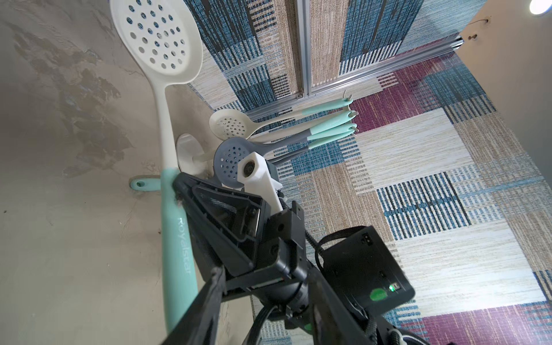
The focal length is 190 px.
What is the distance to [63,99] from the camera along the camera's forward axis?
0.247m

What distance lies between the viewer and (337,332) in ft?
0.216

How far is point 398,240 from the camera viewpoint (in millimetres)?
602

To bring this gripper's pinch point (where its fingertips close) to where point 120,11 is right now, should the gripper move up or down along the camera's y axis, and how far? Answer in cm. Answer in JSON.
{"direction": "up", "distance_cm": 18.8}

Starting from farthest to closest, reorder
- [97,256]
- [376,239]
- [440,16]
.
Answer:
1. [440,16]
2. [97,256]
3. [376,239]

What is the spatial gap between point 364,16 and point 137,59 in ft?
2.006

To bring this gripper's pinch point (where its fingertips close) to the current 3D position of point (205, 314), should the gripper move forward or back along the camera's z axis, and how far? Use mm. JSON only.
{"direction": "back", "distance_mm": 30}

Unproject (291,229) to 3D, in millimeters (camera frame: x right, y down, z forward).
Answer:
(19, 45, 151)

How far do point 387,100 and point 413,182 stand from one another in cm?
29.3

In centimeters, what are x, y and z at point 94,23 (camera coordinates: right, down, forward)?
(-28.7, -22.4, 32.0)

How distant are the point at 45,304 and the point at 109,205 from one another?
0.372 feet

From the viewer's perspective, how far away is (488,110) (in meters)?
0.614

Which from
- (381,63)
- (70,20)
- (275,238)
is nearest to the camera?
(275,238)

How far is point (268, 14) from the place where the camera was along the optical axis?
19.54 inches

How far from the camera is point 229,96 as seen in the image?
0.742 m

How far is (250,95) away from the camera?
0.758 meters

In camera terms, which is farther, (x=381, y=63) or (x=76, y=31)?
(x=381, y=63)

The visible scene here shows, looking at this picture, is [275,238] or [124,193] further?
[124,193]

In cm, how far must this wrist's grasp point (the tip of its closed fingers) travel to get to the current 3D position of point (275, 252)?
4.3

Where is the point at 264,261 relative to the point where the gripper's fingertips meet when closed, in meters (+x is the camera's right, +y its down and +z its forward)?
(-0.002, 0.012, 0.042)

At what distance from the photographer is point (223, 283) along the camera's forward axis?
8.1 cm

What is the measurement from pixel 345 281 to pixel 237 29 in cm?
57.6

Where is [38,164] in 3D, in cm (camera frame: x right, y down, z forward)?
(-24.5, -0.2, 20.7)

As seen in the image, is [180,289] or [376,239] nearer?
[180,289]

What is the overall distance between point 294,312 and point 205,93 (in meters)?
0.690

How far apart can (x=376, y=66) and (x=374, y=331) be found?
2.646 ft

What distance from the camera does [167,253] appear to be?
11.8cm
